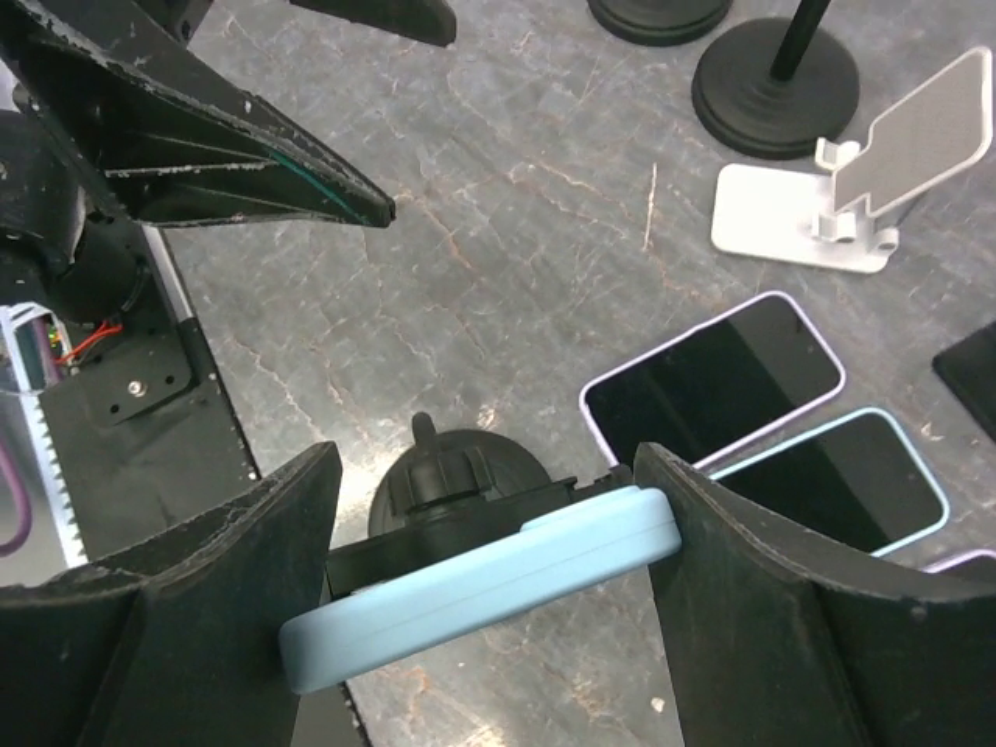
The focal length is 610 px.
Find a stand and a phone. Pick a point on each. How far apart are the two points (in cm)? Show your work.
Stand: at (766, 108), depth ~ 41.0 cm
Phone: at (707, 392), depth ~ 36.4 cm
Gap across the image ~ 20.1 cm
Depth gap = 41.0 - 36.4 = 4.6 cm
Straight-line distance = sqrt(gap across the image**2 + depth gap**2) = sqrt(20.1**2 + 4.6**2) = 20.6 cm
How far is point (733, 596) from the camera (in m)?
0.089
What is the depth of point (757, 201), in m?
0.401
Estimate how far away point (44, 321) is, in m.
0.431
